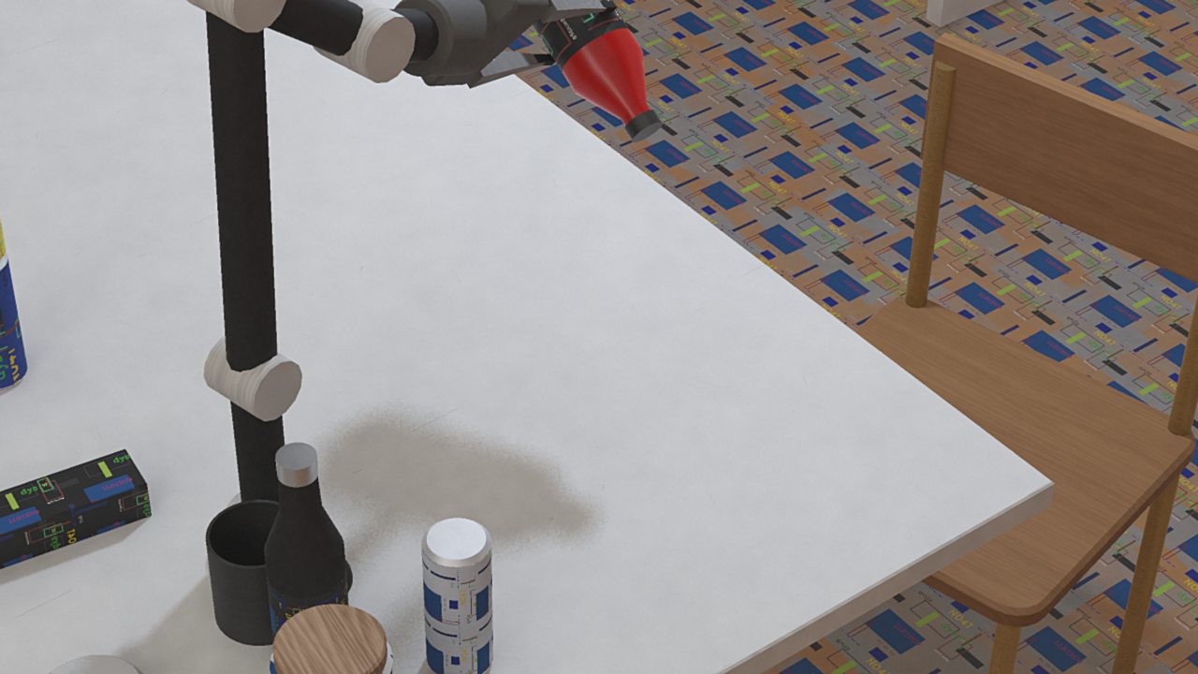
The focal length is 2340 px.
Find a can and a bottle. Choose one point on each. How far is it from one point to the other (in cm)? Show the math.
Can: pixel (458, 597), depth ≈ 177.2 cm
Bottle: pixel (302, 541), depth ≈ 172.1 cm
Difference across the image ≈ 12.1 cm
Depth difference = 177.2 - 172.1 = 5.1 cm
Total distance = √(difference across the image² + depth difference²) = √(12.1² + 5.1²) = 13.1 cm
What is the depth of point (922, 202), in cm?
289.8
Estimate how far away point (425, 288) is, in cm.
222.4
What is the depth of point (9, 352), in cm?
207.6
